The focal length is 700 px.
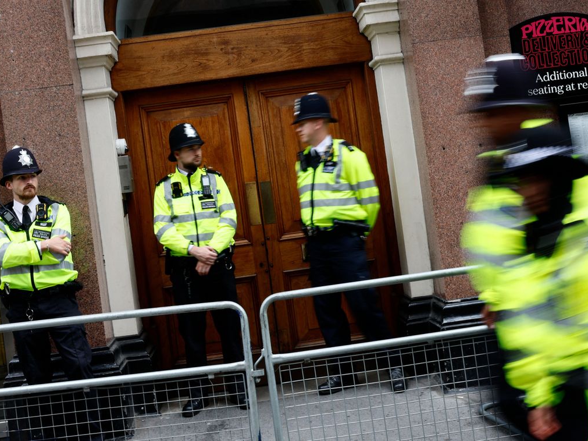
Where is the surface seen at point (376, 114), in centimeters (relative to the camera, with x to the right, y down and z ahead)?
(72, -93, 613)

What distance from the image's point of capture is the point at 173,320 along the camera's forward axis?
20.4 ft

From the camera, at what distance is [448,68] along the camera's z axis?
5605mm

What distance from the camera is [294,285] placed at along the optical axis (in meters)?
6.27

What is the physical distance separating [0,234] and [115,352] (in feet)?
4.40

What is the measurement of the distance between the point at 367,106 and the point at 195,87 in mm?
1531

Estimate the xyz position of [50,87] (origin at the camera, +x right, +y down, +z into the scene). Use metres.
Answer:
(-1.92, -1.05, 5.47)

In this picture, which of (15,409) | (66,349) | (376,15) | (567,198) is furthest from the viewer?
(376,15)

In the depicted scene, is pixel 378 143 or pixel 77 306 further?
pixel 378 143

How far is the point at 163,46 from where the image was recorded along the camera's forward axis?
19.6 ft

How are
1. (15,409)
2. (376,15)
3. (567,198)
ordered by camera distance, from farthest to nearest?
(376,15), (15,409), (567,198)

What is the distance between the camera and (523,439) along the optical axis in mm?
2703

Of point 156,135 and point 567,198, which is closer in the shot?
point 567,198

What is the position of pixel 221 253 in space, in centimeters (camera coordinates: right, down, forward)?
(-56, 25, 539)

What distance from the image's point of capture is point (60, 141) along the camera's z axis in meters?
5.46

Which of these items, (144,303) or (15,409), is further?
(144,303)

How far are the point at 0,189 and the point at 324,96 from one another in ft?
9.32

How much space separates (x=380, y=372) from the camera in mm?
3889

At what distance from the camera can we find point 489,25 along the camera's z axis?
591 cm

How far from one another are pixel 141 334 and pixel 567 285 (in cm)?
441

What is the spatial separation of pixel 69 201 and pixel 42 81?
3.17ft

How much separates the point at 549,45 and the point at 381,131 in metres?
1.54

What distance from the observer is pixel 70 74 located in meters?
5.49
